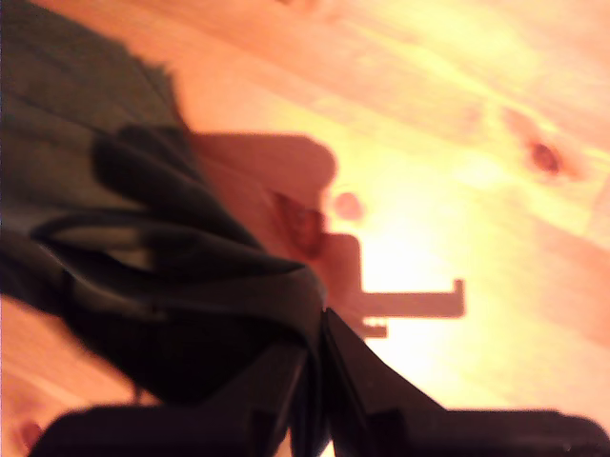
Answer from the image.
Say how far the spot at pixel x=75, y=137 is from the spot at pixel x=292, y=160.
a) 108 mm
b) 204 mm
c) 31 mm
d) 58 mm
a) 108 mm
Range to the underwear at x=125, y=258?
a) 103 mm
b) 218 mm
b) 218 mm
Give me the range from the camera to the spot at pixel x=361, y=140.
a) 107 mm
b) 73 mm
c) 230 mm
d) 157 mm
c) 230 mm
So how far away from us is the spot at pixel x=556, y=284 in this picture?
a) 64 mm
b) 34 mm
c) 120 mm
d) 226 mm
d) 226 mm
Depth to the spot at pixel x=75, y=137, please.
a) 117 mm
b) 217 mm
b) 217 mm
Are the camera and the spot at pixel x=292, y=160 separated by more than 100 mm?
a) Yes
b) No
a) Yes
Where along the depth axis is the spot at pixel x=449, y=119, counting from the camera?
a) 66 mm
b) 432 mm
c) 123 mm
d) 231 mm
d) 231 mm
